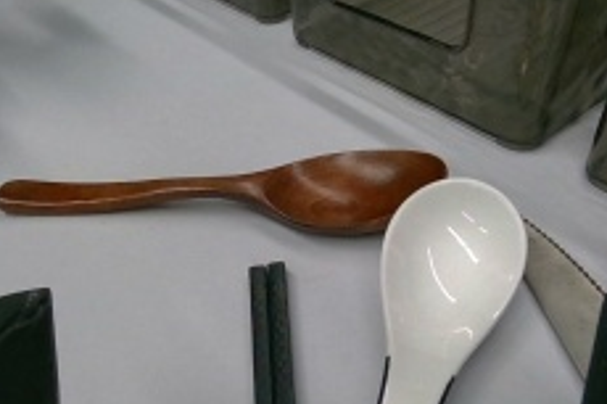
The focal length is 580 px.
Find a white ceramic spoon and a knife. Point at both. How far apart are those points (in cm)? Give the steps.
White ceramic spoon: at (439, 307), depth ≈ 16.5 cm
Knife: at (558, 294), depth ≈ 17.5 cm
Offset in the image plane ≈ 4.0 cm
Depth offset = 17.5 - 16.5 = 1.0 cm
Total distance = √(offset in the image plane² + depth offset²) = √(4.0² + 1.0²) = 4.1 cm
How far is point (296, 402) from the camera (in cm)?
16.4
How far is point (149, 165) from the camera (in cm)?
25.3
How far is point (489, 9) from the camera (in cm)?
20.1
